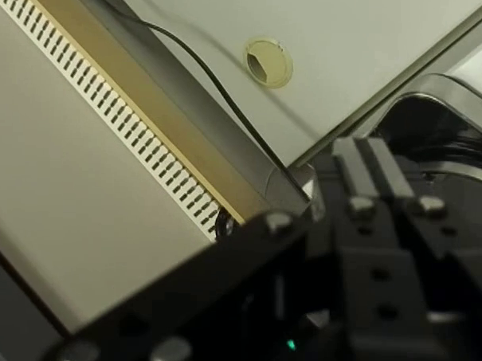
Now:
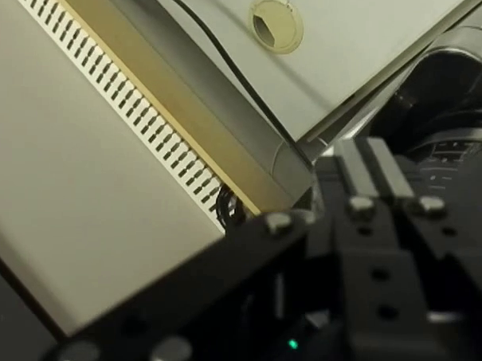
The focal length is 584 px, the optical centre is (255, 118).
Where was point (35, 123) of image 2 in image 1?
[49, 154]
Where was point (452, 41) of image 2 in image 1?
[421, 87]
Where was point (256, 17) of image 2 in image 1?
[249, 56]
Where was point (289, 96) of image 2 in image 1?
[281, 127]
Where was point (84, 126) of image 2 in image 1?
[94, 156]
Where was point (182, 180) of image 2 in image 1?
[184, 206]
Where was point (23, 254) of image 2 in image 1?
[42, 275]
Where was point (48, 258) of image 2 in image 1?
[64, 278]
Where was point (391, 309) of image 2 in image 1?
on the gripper
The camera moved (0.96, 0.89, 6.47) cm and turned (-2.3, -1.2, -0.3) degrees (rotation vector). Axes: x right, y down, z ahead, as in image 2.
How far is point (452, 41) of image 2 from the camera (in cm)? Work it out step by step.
Match in image 1: (421, 87)
Lens distortion: small
Corrected for the turn = (421, 87) rotated by (2.3, 1.2, 0.3) degrees = (435, 64)
Disparity in y = 64 - 41 = 23 px
Pixels from centre = 64 - 118 = -54 px
Depth = (focal length * move down - pixels from centre * move ahead) / disparity = (584 * 0.89 - (-54) * 6.47) / 23 = (519.76 - (-349.38)) / 23 = 869.14 / 23 = 37.8 cm
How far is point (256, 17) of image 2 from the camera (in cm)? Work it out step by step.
Match in image 1: (249, 56)
Lens distortion: small
Corrected for the turn = (249, 56) rotated by (2.3, 1.2, 0.3) degrees = (262, 32)
Disparity in y = 32 - 17 = 15 px
Pixels from centre = 32 - 118 = -86 px
Depth = (focal length * move down - pixels from centre * move ahead) / disparity = (584 * 0.89 - (-86) * 6.47) / 15 = (519.76 - (-556.42)) / 15 = 1076.18 / 15 = 71.7 cm
